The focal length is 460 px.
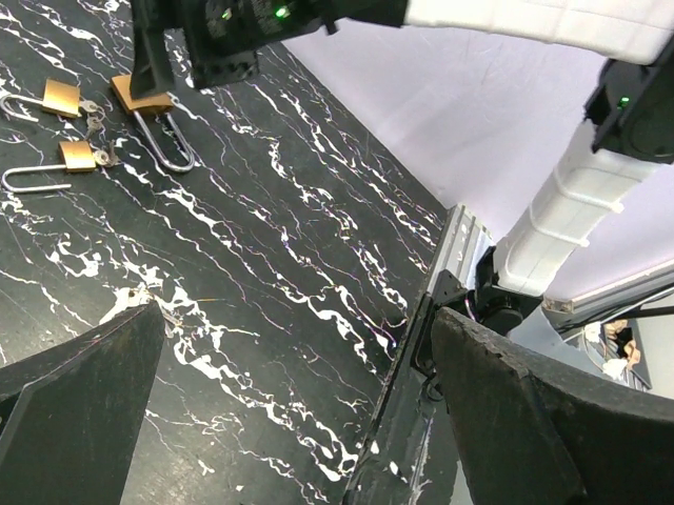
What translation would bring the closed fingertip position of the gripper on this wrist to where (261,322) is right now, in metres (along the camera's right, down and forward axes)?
(-0.064, 0.053, 0.318)

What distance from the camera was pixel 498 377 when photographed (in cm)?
10.0

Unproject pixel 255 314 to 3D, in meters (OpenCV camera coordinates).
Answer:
(-0.085, 0.064, 0.466)

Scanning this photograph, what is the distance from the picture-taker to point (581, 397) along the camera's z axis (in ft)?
0.248

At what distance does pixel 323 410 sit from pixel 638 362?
9.043 ft

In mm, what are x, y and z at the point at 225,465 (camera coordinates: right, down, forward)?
(-94, 180, 374)

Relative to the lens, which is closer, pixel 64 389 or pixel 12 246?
pixel 64 389

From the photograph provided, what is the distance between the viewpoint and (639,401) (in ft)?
0.241

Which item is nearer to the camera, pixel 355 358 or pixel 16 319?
pixel 16 319

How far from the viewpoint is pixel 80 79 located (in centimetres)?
46.4

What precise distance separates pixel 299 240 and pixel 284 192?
0.071 metres

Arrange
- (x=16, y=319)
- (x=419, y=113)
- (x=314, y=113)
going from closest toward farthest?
(x=16, y=319) < (x=314, y=113) < (x=419, y=113)

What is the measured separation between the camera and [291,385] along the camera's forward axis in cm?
45.3

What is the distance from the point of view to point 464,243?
0.813 meters

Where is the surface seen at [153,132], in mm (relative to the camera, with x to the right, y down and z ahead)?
(-205, -135, 493)

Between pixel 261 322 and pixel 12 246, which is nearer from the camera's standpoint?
pixel 12 246

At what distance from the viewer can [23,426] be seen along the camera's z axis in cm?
7.1

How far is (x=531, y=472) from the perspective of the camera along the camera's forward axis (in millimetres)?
86

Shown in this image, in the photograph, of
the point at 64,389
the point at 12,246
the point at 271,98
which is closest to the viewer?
the point at 64,389

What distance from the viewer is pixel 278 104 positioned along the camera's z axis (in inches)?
26.12

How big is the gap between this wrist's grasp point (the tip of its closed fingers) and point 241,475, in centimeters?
29.5

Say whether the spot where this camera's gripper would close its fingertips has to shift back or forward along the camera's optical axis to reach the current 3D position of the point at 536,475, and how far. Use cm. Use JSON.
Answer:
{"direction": "back", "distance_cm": 6.4}

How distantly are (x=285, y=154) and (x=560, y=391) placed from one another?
0.574 metres

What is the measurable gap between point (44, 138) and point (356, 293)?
1.247ft

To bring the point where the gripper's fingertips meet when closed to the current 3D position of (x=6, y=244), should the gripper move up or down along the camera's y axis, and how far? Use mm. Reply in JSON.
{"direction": "up", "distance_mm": 26}

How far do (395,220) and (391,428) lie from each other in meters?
0.319

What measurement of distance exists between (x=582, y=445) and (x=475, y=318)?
53.5cm
